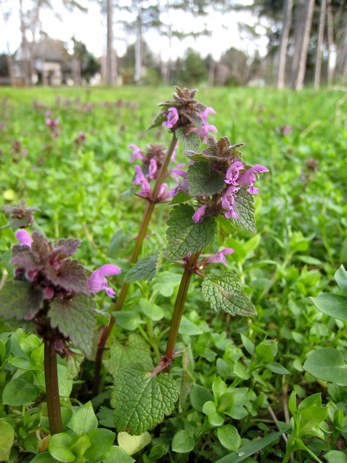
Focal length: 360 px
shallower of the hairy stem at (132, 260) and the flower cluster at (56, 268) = the flower cluster
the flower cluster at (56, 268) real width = 36 mm
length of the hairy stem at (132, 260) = 144 mm
